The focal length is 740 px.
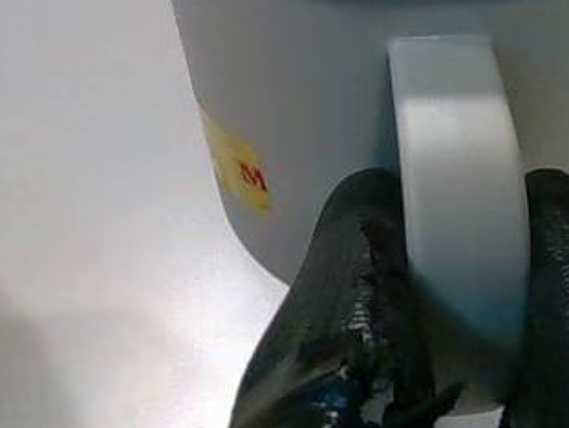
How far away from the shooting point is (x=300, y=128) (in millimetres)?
103

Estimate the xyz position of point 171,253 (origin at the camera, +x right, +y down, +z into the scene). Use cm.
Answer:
(-3.2, 1.1, 22.9)

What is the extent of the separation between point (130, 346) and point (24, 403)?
27mm

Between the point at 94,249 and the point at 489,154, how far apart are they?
17.8 cm

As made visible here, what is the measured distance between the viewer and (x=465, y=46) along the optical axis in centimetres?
8.2

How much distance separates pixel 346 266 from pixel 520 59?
0.04 metres

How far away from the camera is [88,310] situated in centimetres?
21.6

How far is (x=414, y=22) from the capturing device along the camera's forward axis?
82mm

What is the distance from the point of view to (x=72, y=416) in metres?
0.20

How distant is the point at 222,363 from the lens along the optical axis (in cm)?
20.0

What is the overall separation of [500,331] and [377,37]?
3.6cm

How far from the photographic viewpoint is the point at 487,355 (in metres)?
0.07

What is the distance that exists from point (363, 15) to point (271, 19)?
0.043 feet

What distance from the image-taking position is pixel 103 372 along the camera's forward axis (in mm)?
202

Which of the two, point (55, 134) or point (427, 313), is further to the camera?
point (55, 134)

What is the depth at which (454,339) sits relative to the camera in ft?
0.24

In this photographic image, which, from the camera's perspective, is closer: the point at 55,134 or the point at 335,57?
the point at 335,57

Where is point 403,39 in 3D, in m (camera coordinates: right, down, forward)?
(0.014, -0.020, 0.084)

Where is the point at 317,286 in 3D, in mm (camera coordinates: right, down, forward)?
(3, 7, 70)

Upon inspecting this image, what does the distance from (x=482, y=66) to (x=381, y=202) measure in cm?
1.9
